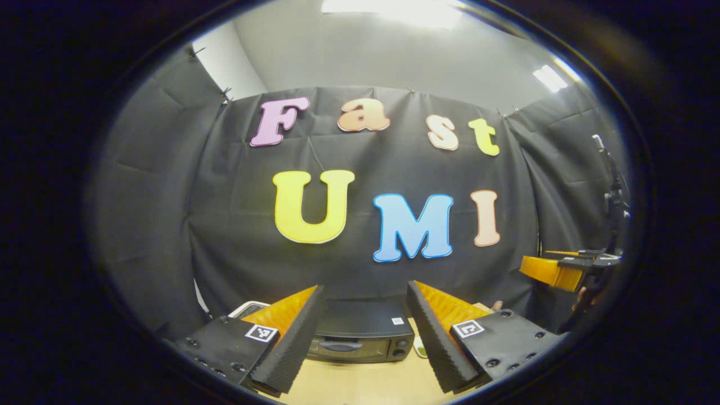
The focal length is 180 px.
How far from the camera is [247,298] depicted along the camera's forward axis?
0.653m

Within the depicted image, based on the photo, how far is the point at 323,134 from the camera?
78.3 cm

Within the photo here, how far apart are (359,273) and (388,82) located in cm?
220.1

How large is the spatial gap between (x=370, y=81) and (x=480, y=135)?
5.097 feet

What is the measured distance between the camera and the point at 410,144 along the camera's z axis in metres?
0.800

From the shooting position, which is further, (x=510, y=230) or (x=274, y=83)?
(x=274, y=83)

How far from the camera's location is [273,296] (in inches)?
26.44

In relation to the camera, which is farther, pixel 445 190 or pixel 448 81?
pixel 448 81

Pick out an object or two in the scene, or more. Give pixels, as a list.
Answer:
- wooden table (365, 385)
- black electric oven (360, 336)

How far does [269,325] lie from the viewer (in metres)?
0.073

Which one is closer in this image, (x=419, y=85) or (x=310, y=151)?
(x=310, y=151)

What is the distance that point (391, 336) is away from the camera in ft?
1.179

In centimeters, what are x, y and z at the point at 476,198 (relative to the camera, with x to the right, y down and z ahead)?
(58.5, -4.5, 78.2)

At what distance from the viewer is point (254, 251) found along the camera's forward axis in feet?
2.231

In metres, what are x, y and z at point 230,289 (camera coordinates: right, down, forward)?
(-0.670, 0.485, 0.642)

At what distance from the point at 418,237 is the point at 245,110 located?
4.033 feet

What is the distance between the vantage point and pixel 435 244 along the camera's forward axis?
0.749m

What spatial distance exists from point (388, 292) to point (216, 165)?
1.120m
